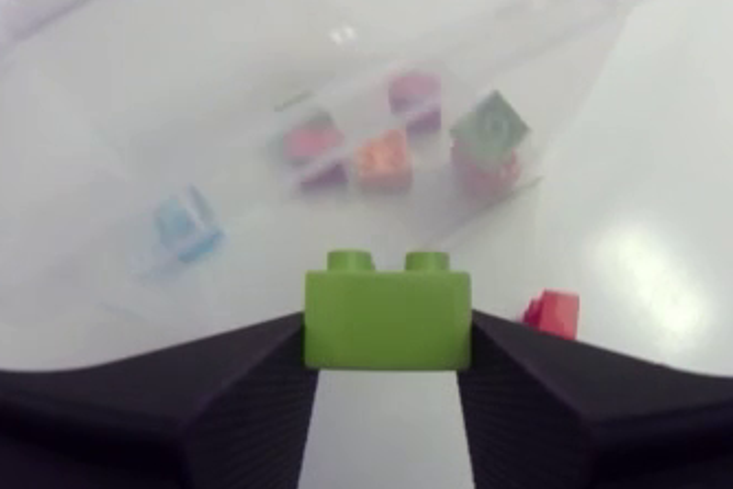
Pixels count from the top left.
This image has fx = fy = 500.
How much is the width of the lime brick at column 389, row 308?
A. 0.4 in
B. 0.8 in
B.
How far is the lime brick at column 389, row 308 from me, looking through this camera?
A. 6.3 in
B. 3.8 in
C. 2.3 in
B.
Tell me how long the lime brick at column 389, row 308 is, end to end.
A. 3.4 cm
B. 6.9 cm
A.
